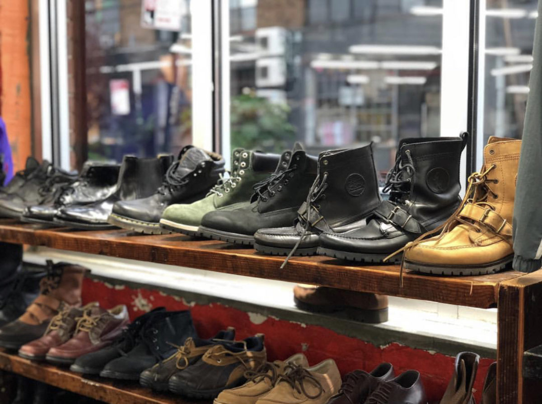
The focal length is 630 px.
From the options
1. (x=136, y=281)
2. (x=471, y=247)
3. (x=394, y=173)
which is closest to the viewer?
(x=471, y=247)

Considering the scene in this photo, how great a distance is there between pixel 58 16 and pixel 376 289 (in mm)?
2674

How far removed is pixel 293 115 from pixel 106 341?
405 centimetres

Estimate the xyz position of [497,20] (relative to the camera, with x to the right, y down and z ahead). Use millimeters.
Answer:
(1268, -1017, 3514)

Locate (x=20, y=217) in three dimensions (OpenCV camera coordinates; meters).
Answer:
(-0.90, 0.05, 2.26)

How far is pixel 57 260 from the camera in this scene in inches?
127

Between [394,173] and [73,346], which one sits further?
[73,346]

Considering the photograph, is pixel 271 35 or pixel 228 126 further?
pixel 271 35

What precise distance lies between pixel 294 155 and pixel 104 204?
81 centimetres

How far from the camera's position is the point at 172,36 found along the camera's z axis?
326 centimetres

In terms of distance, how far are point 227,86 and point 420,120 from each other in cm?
227

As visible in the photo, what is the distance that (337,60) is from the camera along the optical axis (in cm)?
614

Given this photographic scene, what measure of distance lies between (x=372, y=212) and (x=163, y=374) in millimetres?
846

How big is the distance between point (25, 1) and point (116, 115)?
75 centimetres

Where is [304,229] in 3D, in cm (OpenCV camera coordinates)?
(8, 6, 144)

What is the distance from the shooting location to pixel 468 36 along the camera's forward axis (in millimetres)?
1966

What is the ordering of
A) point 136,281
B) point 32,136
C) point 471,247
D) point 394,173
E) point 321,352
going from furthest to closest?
1. point 32,136
2. point 136,281
3. point 321,352
4. point 394,173
5. point 471,247

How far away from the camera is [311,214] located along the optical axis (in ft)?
4.72

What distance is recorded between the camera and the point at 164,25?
317 centimetres

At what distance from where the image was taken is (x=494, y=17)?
2.27 metres

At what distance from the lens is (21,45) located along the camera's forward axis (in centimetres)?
328

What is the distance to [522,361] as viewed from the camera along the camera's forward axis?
1114 mm

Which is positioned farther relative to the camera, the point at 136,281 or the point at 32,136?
the point at 32,136
